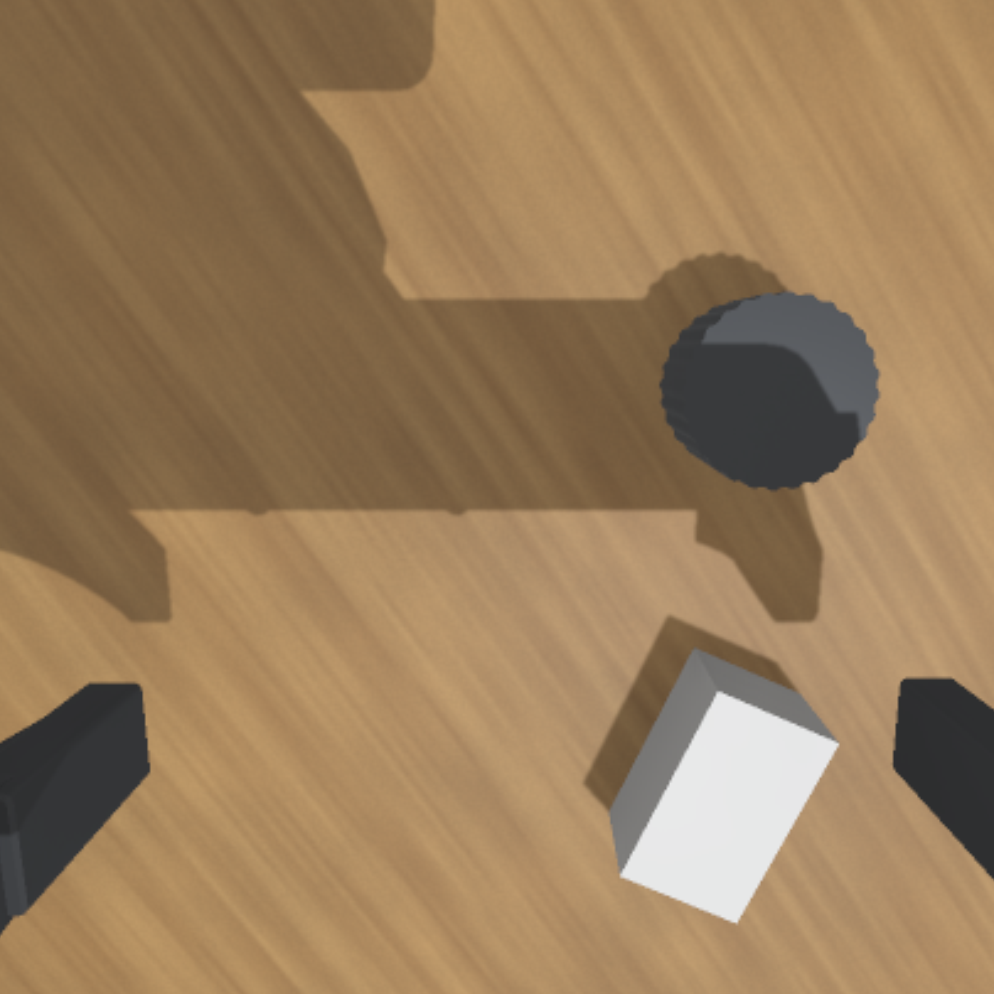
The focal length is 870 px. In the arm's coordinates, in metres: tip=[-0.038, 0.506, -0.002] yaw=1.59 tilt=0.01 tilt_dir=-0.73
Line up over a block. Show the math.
Block: at (717, 786)
Going straight down, the gripper lands at: (523, 642)
Error right in the picture ≈ 0.033 m
Error up in the picture ≈ -0.019 m
Picture right, in the arm's axes = (cos(yaw), sin(yaw)) = (cos(1.59), sin(1.59)) = (-0.019, 1.000)
Picture up, in the arm's axes = (-sin(yaw), cos(yaw)) = (-1.000, -0.019)
Move = error right × picture right + error up × picture up = 0.033 × (-0.019, 1.000) + (-0.019) × (-1.000, -0.019) = (0.018, 0.033) m
New position = tip + move = (-0.038, 0.506) + (0.018, 0.033) = (-0.020, 0.539) m
Distance to move = √(0.018² + 0.033²) = 0.038 m
Lined up already (within 0.02 m)? 0.038 ≥ 0.02, so no
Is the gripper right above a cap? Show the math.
Cap: at (771, 389)
Going straight down, the gripper lands at: (523, 642)
Error right in the picture ≈ 0.037 m
Error up in the picture ≈ 0.047 m
Picture right, in the arm's axes = (cos(yaw), sin(yaw)) = (cos(1.59), sin(1.59)) = (-0.019, 1.000)
Picture up, in the arm's axes = (-sin(yaw), cos(yaw)) = (-1.000, -0.019)
Move = error right × picture right + error up × picture up = 0.037 × (-0.019, 1.000) + 0.047 × (-1.000, -0.019) = (-0.048, 0.036) m
New position = tip + move = (-0.038, 0.506) + (-0.048, 0.036) = (-0.086, 0.542) m
Distance to move = √((-0.048)² + 0.036²) = 0.060 m
Lined up (within 0.02 m)? 0.060 ≥ 0.02, so no
